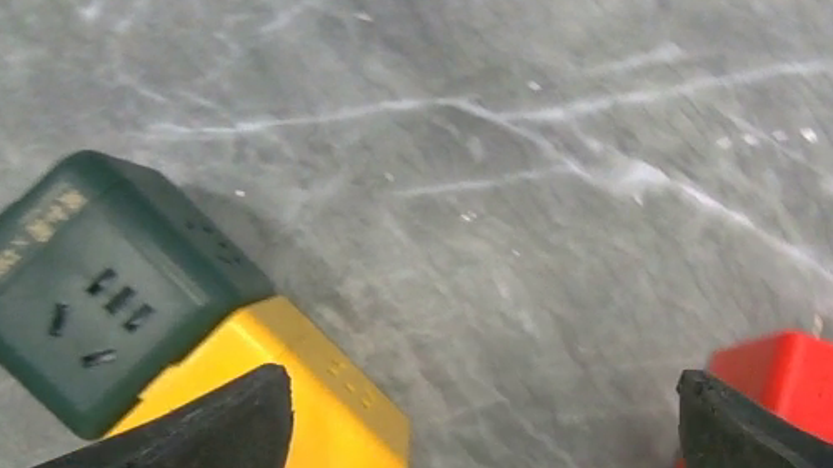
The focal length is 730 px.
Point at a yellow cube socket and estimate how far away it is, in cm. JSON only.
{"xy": [347, 463], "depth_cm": 18.0}
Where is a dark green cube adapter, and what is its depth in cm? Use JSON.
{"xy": [100, 277], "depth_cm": 18.1}
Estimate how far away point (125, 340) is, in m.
0.18
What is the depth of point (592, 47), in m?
0.25
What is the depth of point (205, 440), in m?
0.11
